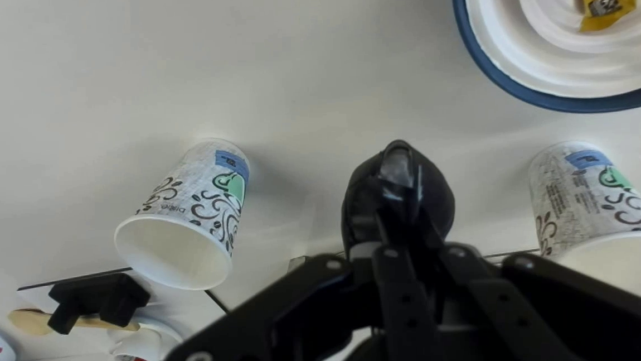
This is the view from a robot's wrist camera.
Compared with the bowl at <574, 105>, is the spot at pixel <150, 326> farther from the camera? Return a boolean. True
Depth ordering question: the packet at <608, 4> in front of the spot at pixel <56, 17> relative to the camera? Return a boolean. True
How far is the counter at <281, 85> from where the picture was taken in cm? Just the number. 32.9
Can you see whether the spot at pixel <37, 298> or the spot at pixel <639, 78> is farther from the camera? spot at pixel <37, 298>
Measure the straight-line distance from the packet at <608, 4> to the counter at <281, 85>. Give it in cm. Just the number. 21.8
